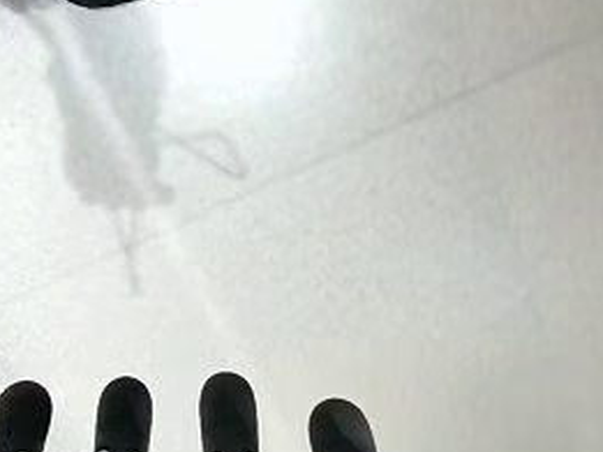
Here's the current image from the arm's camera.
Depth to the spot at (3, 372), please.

68 centimetres

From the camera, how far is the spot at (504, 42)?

68 centimetres

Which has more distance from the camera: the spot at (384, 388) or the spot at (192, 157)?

the spot at (384, 388)

